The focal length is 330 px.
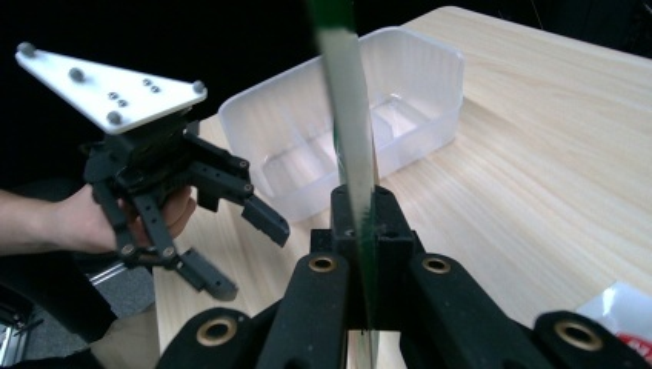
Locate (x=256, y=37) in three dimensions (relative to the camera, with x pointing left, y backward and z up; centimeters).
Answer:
(16.6, -80.6, 35.8)

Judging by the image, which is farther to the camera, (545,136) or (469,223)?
(545,136)

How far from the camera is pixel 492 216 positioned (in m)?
0.30

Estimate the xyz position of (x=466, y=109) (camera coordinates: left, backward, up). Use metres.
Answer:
(-0.172, -0.403, 0.092)

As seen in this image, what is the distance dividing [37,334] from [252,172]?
122.6 centimetres

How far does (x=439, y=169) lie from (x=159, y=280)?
31.1 cm

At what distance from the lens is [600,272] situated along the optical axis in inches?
9.51

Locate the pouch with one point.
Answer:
(349, 131)

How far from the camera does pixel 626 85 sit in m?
0.36

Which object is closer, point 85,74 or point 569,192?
point 85,74

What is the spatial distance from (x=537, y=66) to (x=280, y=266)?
40.7 centimetres

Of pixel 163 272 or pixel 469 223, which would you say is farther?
pixel 163 272

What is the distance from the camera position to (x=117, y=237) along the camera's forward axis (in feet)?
0.66

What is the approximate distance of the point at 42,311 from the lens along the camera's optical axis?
3.792 ft

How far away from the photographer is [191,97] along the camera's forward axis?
0.696ft

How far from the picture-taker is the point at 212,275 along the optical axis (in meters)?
0.20

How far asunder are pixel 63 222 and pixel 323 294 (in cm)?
29.7

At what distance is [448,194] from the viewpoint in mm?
325
